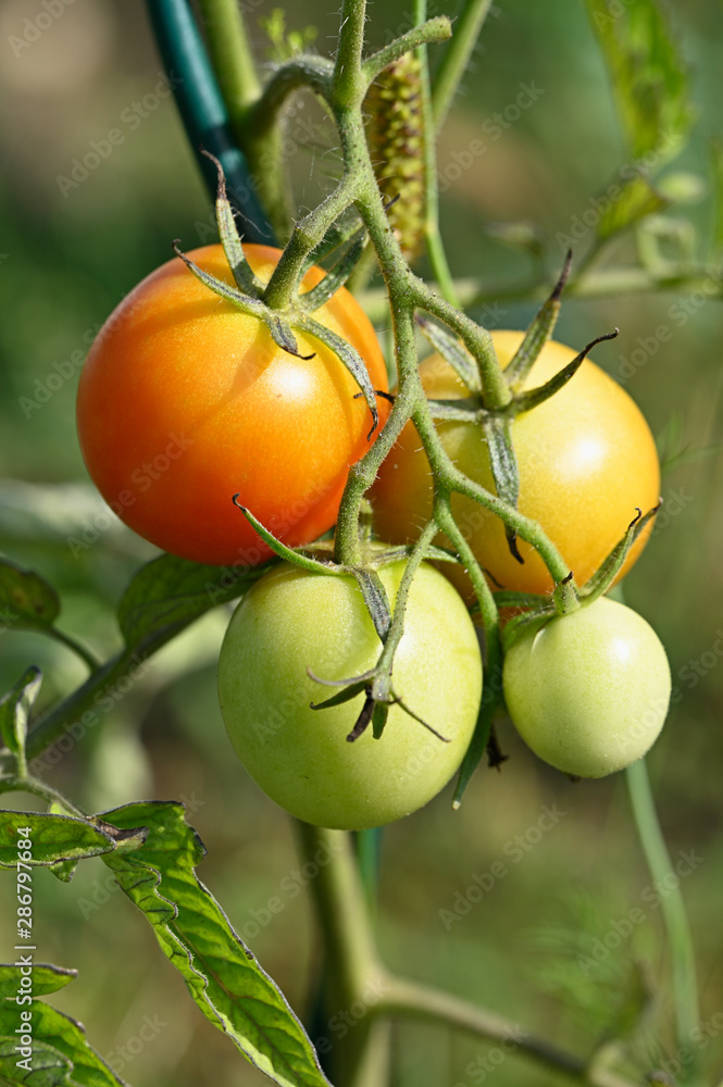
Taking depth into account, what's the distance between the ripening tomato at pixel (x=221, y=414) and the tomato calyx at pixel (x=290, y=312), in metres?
About 0.024 m apart.
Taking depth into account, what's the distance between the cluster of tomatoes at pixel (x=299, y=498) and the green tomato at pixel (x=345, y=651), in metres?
About 0.034 m apart.
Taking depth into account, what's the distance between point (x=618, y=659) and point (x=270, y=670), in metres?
About 0.065 m apart.
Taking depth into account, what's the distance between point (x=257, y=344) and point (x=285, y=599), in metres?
About 0.049 m apart.
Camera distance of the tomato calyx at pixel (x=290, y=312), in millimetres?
About 286 mm from the camera.
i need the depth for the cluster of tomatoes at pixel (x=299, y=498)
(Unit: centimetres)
Approximately 29.2 cm.
